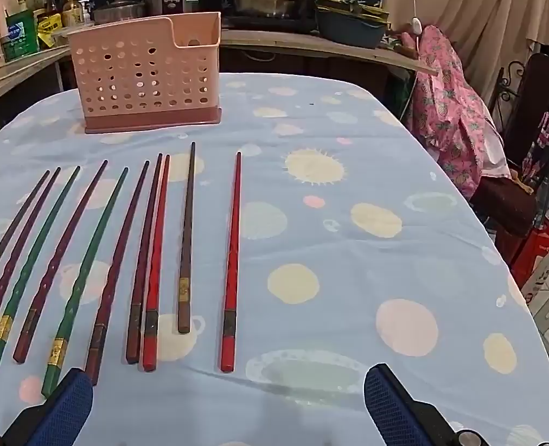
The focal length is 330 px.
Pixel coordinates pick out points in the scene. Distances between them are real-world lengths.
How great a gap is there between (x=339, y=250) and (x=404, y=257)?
5.5 centimetres

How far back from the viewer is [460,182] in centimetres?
102.1

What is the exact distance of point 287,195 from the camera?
0.303 metres

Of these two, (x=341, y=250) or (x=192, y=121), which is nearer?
(x=341, y=250)

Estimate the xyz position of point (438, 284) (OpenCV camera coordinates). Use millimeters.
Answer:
(129, 42, 239)

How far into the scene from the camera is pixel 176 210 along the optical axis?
0.275 metres

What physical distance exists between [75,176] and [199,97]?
175mm

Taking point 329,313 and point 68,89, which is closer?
point 329,313

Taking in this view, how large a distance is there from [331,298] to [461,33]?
4.897 feet

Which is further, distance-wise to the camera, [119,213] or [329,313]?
[119,213]

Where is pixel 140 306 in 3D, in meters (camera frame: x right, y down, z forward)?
(-0.084, 0.051, 0.195)

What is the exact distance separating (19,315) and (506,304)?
38.1cm

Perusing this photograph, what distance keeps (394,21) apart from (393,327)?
4.516 feet

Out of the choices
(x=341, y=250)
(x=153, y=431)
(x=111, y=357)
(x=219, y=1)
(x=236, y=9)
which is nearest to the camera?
(x=153, y=431)

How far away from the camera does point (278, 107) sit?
47.4 cm

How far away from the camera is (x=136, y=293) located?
0.666ft

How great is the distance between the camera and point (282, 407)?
0.159 m

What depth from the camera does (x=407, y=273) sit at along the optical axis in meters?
0.243

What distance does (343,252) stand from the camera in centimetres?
25.3

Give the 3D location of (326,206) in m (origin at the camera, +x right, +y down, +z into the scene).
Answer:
(0.046, -0.015, 0.296)

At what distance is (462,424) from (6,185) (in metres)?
0.482

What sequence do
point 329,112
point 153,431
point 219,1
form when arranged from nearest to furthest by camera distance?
point 153,431 → point 329,112 → point 219,1

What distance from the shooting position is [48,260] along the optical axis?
0.726ft
